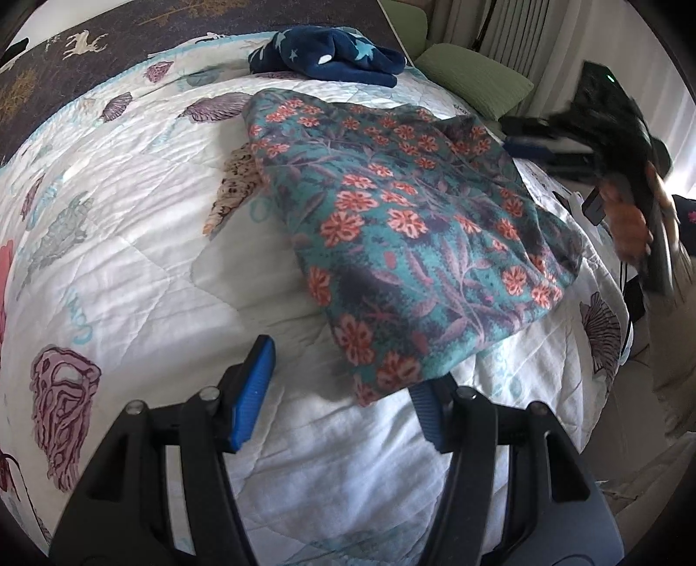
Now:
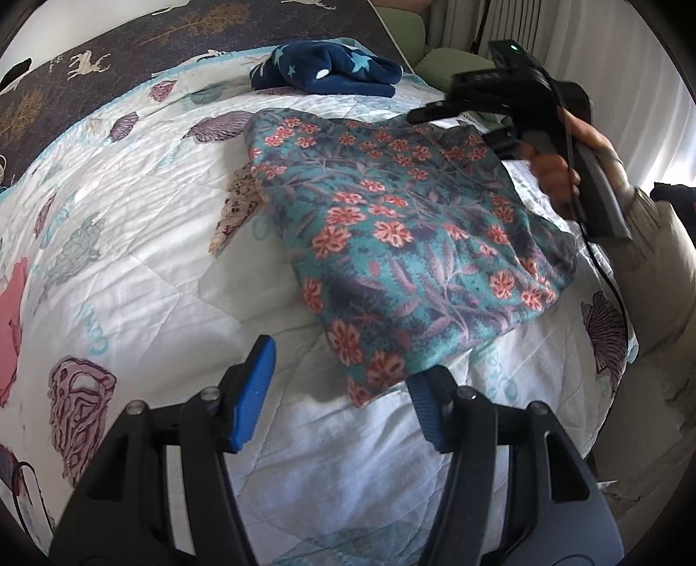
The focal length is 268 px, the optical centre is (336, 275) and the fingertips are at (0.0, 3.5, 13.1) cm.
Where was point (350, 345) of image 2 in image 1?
[360, 344]
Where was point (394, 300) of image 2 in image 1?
[411, 299]
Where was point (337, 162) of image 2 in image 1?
[342, 144]
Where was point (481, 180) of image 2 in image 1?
[487, 174]
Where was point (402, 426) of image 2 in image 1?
[411, 424]
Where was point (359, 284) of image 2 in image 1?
[373, 278]
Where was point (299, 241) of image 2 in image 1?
[306, 226]
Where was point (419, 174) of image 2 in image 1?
[425, 163]
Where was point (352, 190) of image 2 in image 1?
[360, 174]
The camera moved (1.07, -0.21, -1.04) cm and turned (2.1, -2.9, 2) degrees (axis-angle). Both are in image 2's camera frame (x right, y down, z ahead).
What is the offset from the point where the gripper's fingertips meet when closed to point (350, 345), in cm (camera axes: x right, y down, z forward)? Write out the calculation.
Same point in image 1: (360, 344)
Lens distortion: small
Without the rotation = (360, 344) rotated by (-2.1, 2.9, -2) degrees = (377, 354)
Disparity in x = 377 − 350 = 27 px
Pixels from centre = 377 − 336 = 41 px
Depth = (focal length × move right − pixels from centre × move ahead) ÷ disparity = (268 × 1.07 − 41 × (-1.04)) ÷ 27 = (286.76 − (-42.64)) ÷ 27 = 329.4 ÷ 27 = 12.2 cm
Right of the camera = (x − centre x) × depth ÷ focal length = (350 − 336) × 12.2 ÷ 268 = 0.6 cm
Down from the camera = (y − centre y) × depth ÷ focal length = (345 − 275) × 12.2 ÷ 268 = 3.2 cm
Offset = (right, down, depth) − fingertips = (0.6, 3.2, 12.2) − (0.0, 3.5, 13.1) = (0.6, -0.3, -0.9) cm
Is that point where the fingertips would close? yes
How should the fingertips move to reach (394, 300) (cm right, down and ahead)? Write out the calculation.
Same point in image 1: (411, 299)
Lens distortion: small
Without the rotation = (411, 299) rotated by (-2.1, 2.9, -2) degrees = (427, 306)
Disparity in x = 427 − 394 = 33 px
Pixels from centre = 427 − 336 = 91 px
Depth = (focal length × move right − pixels from centre × move ahead) ÷ disparity = (268 × 1.07 − 91 × (-1.04)) ÷ 33 = (286.76 − (-94.64)) ÷ 33 = 381.4 ÷ 33 = 11.6 cm
Right of the camera = (x − centre x) × depth ÷ focal length = (394 − 336) × 11.6 ÷ 268 = 2.5 cm
Down from the camera = (y − centre y) × depth ÷ focal length = (300 − 275) × 11.6 ÷ 268 = 1.1 cm
Offset = (right, down, depth) − fingertips = (2.5, 1.1, 11.6) − (0.0, 3.5, 13.1) = (2.5, -2.4, -1.5) cm
Is that point where the fingertips would close? no
